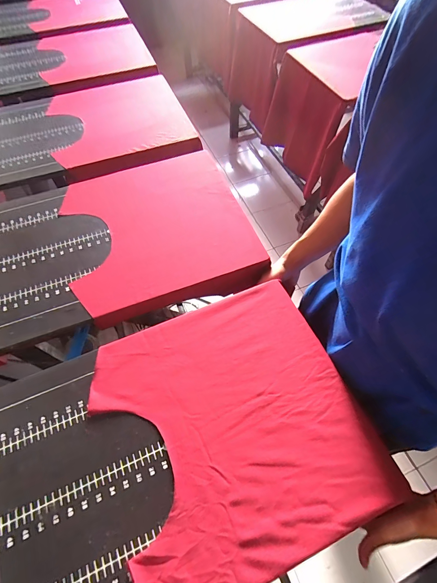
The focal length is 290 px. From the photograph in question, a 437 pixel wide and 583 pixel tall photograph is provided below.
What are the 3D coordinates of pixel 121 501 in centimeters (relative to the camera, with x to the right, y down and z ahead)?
(-13.9, 30.1, 40.9)

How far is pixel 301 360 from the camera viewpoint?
0.51 meters

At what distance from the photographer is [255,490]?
41.3 cm

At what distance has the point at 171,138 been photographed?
0.85 meters

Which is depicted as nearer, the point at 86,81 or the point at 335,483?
the point at 335,483

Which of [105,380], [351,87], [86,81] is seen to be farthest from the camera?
[351,87]

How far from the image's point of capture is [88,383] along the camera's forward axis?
48.7 cm

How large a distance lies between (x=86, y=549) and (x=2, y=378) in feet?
1.70

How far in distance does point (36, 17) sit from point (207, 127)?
1.32 metres

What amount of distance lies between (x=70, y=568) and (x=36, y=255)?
553 mm

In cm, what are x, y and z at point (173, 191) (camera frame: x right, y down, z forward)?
(-11.6, -25.7, 73.3)

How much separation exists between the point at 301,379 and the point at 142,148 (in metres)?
0.75

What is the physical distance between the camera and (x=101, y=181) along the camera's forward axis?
2.446 ft

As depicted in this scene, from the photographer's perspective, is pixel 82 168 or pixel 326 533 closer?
pixel 326 533

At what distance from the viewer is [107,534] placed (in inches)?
15.42

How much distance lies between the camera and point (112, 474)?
42.6 centimetres

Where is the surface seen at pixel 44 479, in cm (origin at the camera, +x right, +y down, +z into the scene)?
(-25.9, 27.9, 42.5)

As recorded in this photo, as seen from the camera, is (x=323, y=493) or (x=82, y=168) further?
(x=82, y=168)

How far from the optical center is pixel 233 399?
0.48m

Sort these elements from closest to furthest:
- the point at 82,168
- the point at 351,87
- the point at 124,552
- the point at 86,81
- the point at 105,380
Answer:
the point at 124,552, the point at 105,380, the point at 82,168, the point at 86,81, the point at 351,87

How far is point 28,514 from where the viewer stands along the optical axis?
403 mm

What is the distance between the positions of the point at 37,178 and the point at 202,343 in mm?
670

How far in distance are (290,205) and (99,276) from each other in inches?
60.23
